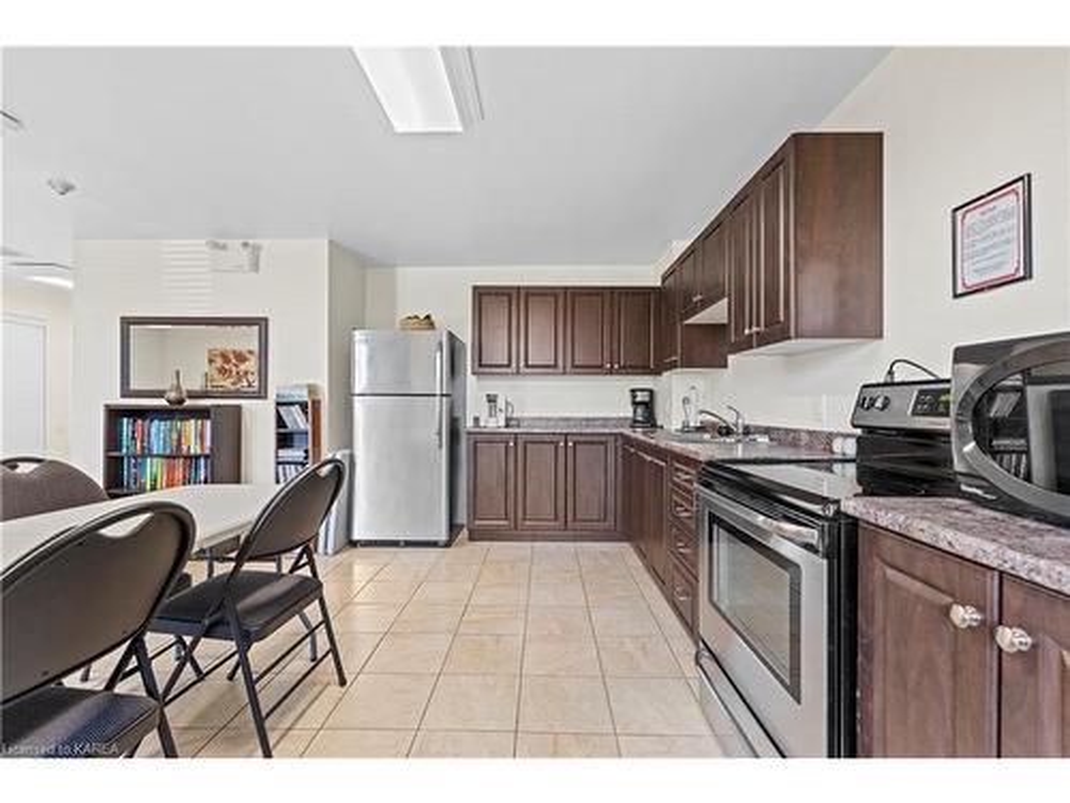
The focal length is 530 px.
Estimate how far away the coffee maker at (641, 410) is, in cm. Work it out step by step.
Endpoints: (642, 387), (643, 428)
True span ≈ 37.4 cm
Apparent span = √((643 - 642)² + (428 - 387)²) = 41 px
Depth = focal length · true span / apparent span = 530 · 37.4 / 41 = 483.5 cm
